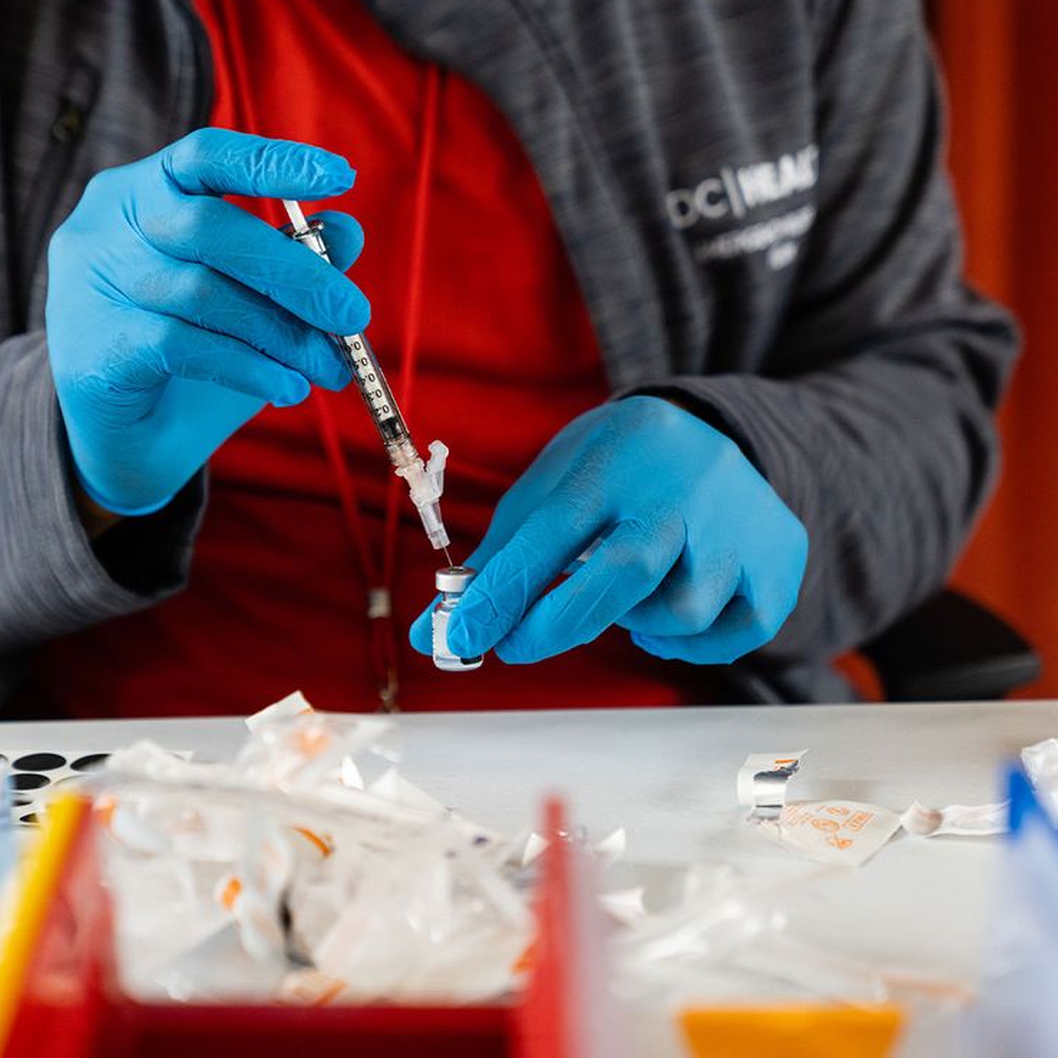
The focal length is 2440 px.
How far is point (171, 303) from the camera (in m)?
0.799
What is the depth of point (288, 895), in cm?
67.2
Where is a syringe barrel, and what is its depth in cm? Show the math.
Location: (361, 360)
Endpoints: (308, 222), (394, 456)
Size in pixels = √((394 − 308)² + (456 − 222)²) = 249 px
Actual size ≈ 8.3 cm
Depth = focal length × actual size / size in pixels = 2440 × 8.3 / 249 = 81.3 cm
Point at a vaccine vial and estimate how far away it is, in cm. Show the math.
Location: (443, 618)
Endpoints: (450, 670), (452, 566)
Size in pixels = √((452 − 450)² + (670 − 566)²) = 104 px
Actual size ≈ 3.4 cm
Depth = focal length × actual size / size in pixels = 2440 × 3.4 / 104 = 79.8 cm
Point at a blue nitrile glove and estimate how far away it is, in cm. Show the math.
Location: (644, 555)
Endpoints: (410, 627), (796, 516)
Size in pixels = √((796 − 410)² + (627 − 516)²) = 402 px
Actual size ≈ 13.7 cm
Depth = focal length × actual size / size in pixels = 2440 × 13.7 / 402 = 83.2 cm
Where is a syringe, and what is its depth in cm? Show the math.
Location: (384, 404)
Endpoints: (288, 198), (450, 542)
Size in pixels = √((450 − 288)² + (542 − 198)²) = 380 px
Actual size ≈ 12.7 cm
Depth = focal length × actual size / size in pixels = 2440 × 12.7 / 380 = 81.5 cm
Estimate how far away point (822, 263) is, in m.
1.050
